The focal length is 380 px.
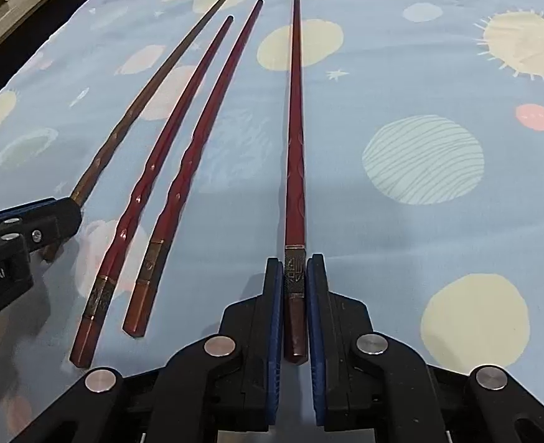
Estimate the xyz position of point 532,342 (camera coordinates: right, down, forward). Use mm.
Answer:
(78, 40, 95)

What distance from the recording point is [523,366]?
9.2cm

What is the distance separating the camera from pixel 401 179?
14.1cm

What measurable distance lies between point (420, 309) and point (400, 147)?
0.225 ft

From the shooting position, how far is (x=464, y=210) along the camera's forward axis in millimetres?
126

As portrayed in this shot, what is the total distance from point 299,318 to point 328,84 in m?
0.118

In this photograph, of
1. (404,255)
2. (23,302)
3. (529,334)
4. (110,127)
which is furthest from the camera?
(110,127)

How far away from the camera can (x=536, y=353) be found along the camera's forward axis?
0.092 meters

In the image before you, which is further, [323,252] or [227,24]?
[227,24]

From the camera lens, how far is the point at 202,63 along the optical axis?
0.731 ft

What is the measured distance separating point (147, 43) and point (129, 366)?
0.796 feet

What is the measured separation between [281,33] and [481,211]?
16.6 centimetres

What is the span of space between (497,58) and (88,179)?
227 mm

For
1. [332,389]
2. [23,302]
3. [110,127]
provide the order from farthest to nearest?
[110,127] → [23,302] → [332,389]

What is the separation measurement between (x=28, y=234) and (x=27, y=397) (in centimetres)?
7.4

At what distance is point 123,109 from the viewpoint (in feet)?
0.743

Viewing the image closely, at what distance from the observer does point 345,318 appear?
89 millimetres

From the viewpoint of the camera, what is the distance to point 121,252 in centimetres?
16.0

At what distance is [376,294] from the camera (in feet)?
0.398

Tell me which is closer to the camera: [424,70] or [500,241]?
[500,241]

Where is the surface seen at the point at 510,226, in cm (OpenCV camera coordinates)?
(8.3, 0.4, 11.7)

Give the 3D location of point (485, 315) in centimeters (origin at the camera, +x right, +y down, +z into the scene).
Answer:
(6.6, 3.1, 10.5)

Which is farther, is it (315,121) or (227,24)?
(227,24)
